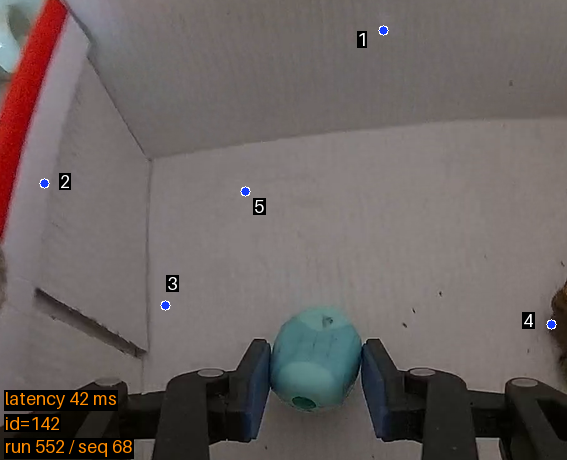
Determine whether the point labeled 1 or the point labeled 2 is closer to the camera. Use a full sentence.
Of the point labeled 1 and the point labeled 2, the one in front from the camera's view is the point labeled 2.
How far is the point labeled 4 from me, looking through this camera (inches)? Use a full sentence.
The z-distance from the camera to the point labeled 4 is 6.8 inches.
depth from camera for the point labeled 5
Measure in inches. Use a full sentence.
The distance from the camera to the point labeled 5 is 8.5 inches.
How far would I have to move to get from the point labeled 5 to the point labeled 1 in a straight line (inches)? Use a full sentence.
Between the point labeled 5 and the point labeled 1, the distance is 3.7 inches.
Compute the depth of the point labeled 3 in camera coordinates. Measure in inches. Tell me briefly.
The camera depth at the point labeled 3 is 7.8 inches.
